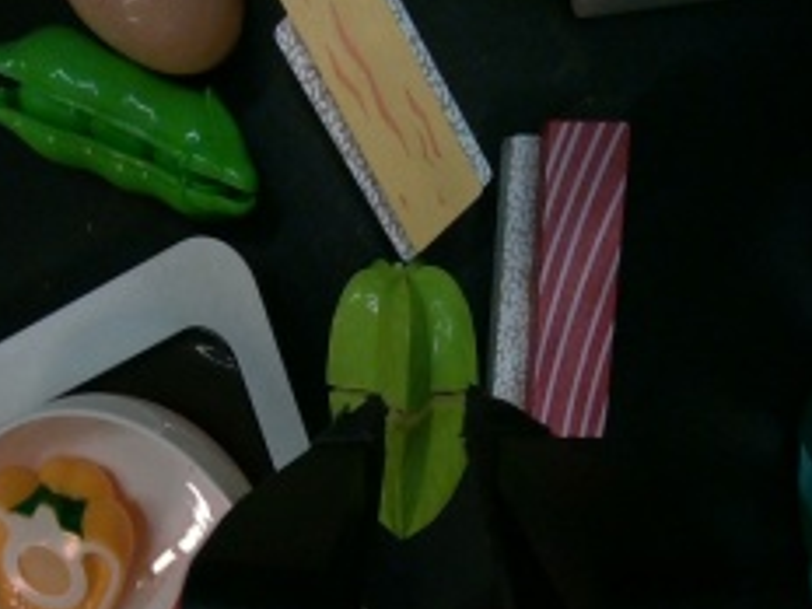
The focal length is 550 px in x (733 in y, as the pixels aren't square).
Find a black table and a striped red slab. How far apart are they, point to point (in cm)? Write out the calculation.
Black table: pixel (719, 187), depth ≈ 19.4 cm
Striped red slab: pixel (565, 278), depth ≈ 17.6 cm
Gap across the image ≈ 6.7 cm
Depth gap = 19.4 − 17.6 = 1.8 cm
Straight-line distance = √(gap across the image² + depth gap²) = √(6.7² + 1.8²) = 6.9 cm
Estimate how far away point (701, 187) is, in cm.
19.4
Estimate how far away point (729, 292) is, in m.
0.199
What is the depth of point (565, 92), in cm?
19.0
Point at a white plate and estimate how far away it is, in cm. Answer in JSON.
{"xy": [166, 498], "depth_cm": 18.2}
